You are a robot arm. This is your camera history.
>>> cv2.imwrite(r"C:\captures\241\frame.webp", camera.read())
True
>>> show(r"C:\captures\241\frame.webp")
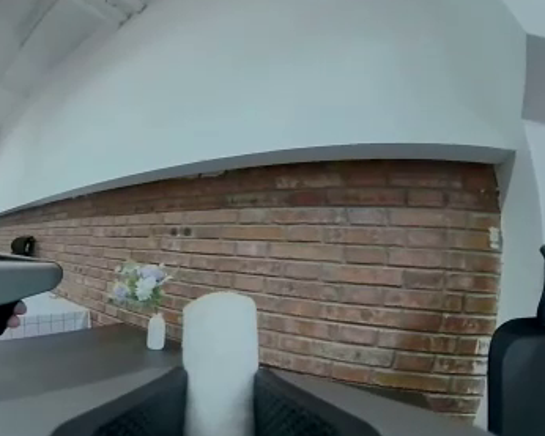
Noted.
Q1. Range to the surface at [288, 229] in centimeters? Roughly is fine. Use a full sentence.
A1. The z-distance from the camera to the surface at [288, 229] is 77cm.

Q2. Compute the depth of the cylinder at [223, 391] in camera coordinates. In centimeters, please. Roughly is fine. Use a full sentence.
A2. In this image, the depth of the cylinder at [223, 391] is roughly 8cm.

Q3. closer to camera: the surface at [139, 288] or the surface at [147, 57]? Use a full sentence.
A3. In the comparison between the surface at [139, 288] and the surface at [147, 57], the closer to the camera is the surface at [139, 288].

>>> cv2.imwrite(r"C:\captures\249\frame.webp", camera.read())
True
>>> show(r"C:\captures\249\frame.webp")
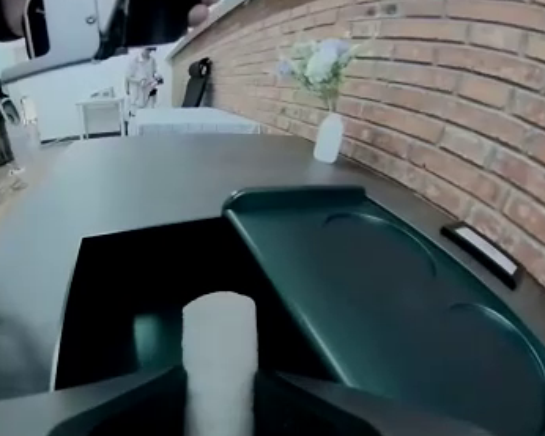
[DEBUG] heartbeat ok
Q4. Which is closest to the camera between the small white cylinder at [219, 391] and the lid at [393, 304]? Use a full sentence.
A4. Between the small white cylinder at [219, 391] and the lid at [393, 304], the lens is nearest to the small white cylinder.

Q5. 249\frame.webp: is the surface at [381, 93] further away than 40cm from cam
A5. yes

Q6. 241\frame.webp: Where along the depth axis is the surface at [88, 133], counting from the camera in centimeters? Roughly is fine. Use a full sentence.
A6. Along the camera's viewing axis, the surface at [88, 133] is 108cm out.

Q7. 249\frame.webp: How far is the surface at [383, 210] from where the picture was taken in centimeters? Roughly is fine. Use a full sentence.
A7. The distance between the lens and the surface at [383, 210] is 21cm.

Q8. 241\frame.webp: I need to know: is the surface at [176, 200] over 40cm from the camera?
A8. yes

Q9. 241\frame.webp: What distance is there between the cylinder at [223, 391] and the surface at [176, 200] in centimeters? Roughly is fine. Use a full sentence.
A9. A straight line from the cylinder at [223, 391] to the surface at [176, 200] would be 94cm long.

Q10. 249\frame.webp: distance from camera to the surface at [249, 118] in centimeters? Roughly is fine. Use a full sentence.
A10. From where the picture was taken, the surface at [249, 118] is about 126cm away.

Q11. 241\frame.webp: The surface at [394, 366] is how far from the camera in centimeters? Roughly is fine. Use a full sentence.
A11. From where the picture was taken, the surface at [394, 366] is about 58cm away.

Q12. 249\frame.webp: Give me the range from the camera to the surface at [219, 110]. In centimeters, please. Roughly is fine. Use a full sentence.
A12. Along the camera's viewing axis, the surface at [219, 110] is 156cm out.

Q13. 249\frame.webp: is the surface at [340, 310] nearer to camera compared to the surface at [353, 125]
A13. yes

